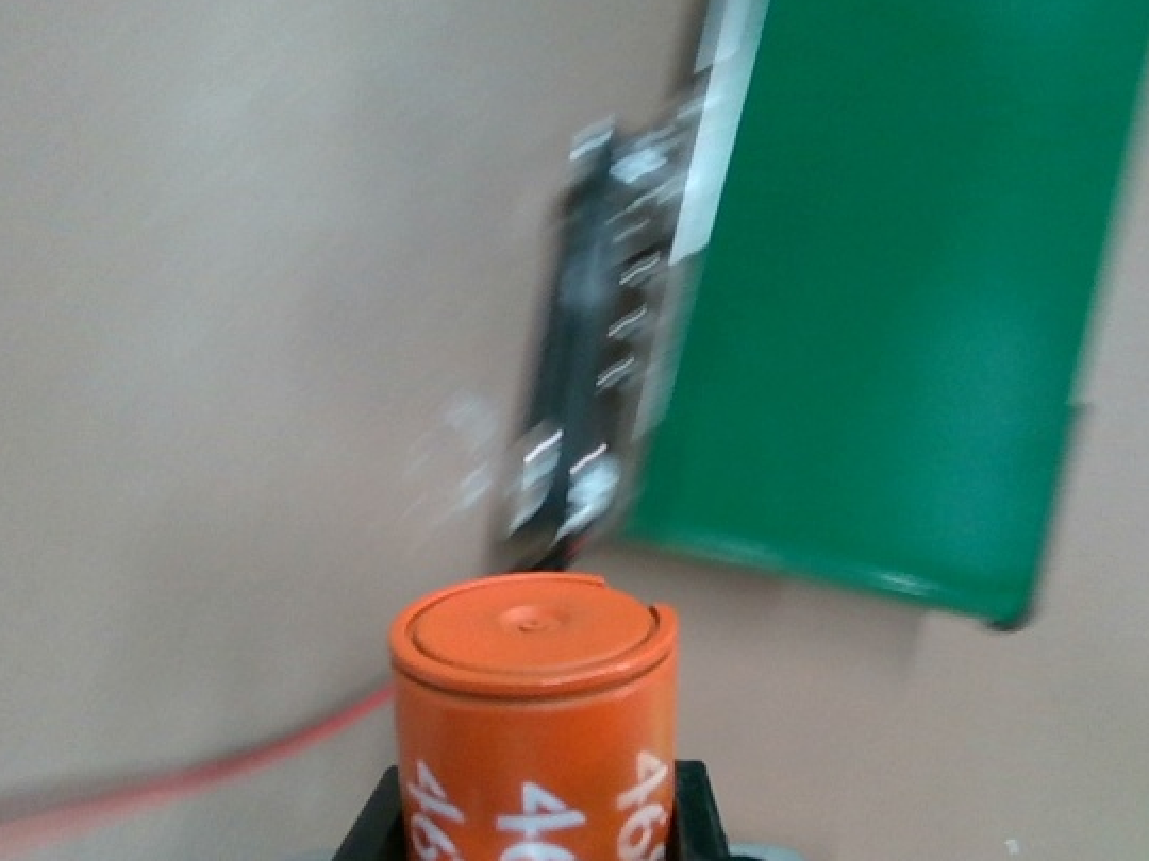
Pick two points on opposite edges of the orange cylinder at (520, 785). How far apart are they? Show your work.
Real size ≈ 4.1 cm
Edges: (403, 785), (673, 785)
Size in pixels = 673 - 403 = 270 px
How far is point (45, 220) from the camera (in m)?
0.23
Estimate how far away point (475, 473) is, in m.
0.28
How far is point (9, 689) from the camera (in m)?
0.24
